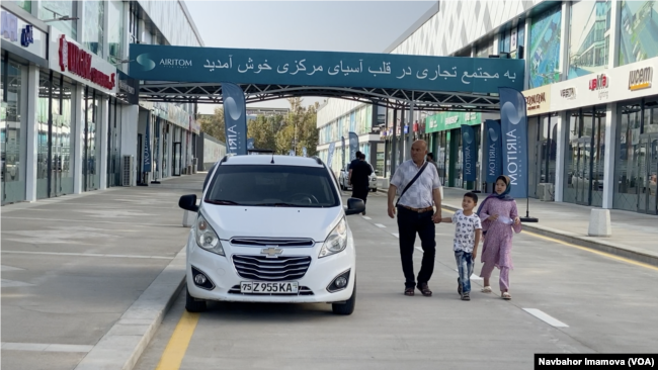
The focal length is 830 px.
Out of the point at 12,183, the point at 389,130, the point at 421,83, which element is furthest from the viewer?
the point at 389,130

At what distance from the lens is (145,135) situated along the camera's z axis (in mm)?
43656

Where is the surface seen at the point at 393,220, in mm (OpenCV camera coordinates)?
(1732, 968, 22328)

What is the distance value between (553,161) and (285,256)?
30.4 metres

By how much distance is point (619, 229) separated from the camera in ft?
67.3

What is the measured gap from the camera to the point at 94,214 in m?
20.0

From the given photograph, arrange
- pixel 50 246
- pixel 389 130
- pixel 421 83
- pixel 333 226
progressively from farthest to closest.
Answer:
pixel 389 130 > pixel 421 83 > pixel 50 246 > pixel 333 226

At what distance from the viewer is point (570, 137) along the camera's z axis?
34.3 meters

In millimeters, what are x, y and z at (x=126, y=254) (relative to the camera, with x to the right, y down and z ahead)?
(-3044, 1040, 12430)

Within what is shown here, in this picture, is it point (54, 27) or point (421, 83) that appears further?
point (421, 83)

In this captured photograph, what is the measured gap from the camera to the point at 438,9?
55.5 metres

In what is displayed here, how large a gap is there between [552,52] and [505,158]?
1480cm

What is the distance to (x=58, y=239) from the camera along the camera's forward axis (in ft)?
46.1

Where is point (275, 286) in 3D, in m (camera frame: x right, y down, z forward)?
(-0.50, 0.95, 7.75)

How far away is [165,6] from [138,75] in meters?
11.8

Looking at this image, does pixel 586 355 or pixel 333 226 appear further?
pixel 333 226

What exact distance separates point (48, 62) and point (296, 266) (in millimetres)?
17632

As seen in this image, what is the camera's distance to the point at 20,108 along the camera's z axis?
22719 mm

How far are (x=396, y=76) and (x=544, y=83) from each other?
6.70 meters

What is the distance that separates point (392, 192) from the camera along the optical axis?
10000mm

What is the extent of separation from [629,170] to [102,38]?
20.5 meters

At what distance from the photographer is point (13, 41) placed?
2006cm

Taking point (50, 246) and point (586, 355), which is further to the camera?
point (50, 246)
